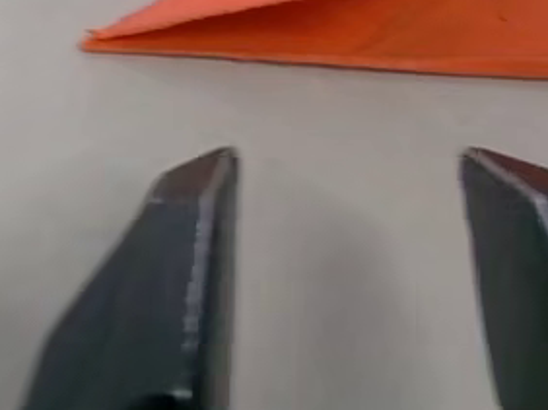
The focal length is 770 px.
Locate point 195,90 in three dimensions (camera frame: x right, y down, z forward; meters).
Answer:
(-0.014, -0.021, 0.139)

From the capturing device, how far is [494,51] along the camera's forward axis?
152mm

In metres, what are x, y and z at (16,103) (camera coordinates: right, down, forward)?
(-0.045, -0.018, 0.132)

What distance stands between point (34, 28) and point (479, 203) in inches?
3.56

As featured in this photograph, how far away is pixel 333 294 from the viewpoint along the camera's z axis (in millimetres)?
117

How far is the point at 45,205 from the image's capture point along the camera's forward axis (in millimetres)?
124

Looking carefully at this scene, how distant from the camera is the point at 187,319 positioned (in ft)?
0.214

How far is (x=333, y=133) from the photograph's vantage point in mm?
138

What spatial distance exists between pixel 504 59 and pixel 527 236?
0.278ft

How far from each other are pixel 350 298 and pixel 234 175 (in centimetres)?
3.4

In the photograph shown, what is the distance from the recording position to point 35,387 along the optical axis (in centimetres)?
6.3

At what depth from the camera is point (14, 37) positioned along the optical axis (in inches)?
5.48

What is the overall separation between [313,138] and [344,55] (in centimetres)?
2.0

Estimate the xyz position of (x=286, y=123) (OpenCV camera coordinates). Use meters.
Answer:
(0.002, -0.015, 0.138)

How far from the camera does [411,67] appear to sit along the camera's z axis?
148mm

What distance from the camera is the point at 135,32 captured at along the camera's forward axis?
140 millimetres
